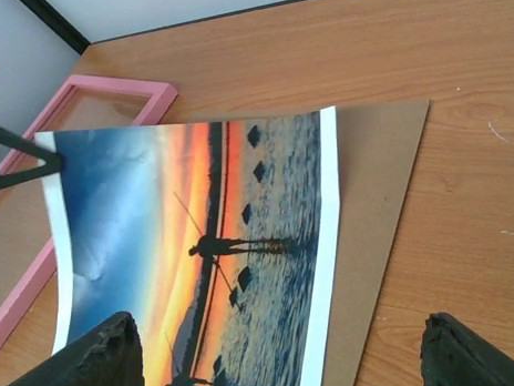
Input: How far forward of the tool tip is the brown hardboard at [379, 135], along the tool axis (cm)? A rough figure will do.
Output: Approximately 30 centimetres.
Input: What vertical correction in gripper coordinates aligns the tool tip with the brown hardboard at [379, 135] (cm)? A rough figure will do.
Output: 7 centimetres down.
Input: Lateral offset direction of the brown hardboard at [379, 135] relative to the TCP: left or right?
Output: Right.
